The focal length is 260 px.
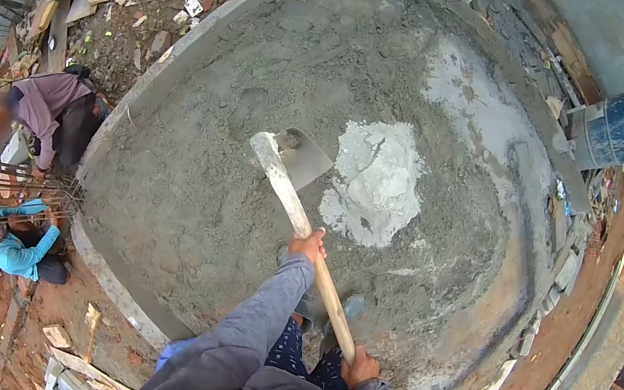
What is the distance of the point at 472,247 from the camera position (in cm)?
122.7

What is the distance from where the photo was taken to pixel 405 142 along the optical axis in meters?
1.230

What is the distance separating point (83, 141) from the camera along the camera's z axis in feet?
3.289

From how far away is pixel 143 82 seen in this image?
1037mm

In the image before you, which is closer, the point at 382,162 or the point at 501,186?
the point at 382,162

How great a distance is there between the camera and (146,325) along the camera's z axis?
104.5 cm

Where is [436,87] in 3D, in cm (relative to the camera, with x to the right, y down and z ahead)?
(78.9, -64.1, 140.1)

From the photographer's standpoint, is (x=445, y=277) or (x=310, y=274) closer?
(x=310, y=274)

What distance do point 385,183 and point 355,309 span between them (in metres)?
0.689

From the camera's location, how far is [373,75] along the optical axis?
1277 millimetres

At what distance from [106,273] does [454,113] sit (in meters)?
2.177

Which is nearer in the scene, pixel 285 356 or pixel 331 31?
pixel 285 356

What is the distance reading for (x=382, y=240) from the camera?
1.157 m

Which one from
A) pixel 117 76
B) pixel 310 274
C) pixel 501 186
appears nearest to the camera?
pixel 310 274

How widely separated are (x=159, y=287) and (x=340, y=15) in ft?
6.251

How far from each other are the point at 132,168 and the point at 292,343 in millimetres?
1233

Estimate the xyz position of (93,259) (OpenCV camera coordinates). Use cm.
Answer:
(-114.1, 36.9, 101.2)

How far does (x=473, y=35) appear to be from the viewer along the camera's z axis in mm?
1324

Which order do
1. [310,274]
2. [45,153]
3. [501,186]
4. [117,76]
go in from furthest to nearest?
[501,186] > [117,76] > [45,153] > [310,274]

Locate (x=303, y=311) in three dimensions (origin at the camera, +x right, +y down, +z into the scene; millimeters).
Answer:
(-26, 488, 1029)

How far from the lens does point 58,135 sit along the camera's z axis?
900 mm

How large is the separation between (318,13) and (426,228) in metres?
1.337

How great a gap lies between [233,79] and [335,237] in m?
0.989
